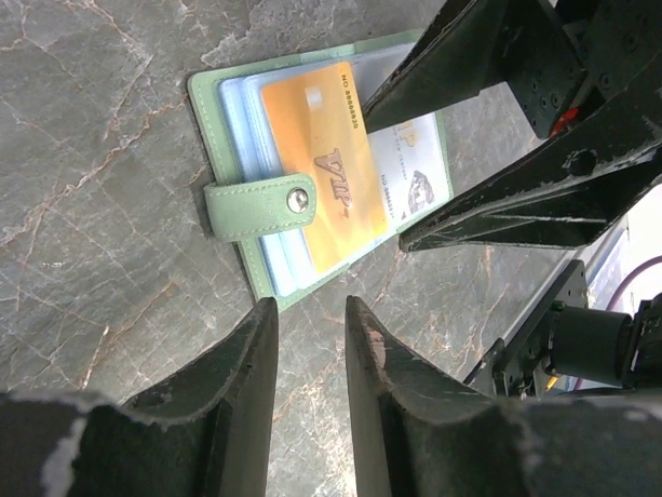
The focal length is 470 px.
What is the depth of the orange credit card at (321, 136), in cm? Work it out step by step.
True size ≈ 8.7 cm
Opposite edges: (303, 73), (356, 252)
Size in pixels = sqrt((356 - 303)^2 + (252 - 73)^2) = 187 px
Distance from the camera = focal length * true size / size in pixels = 470 * 8.7 / 187 = 21.9 cm
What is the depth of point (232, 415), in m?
0.066
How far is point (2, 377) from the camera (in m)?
0.140
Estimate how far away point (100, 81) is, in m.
0.155
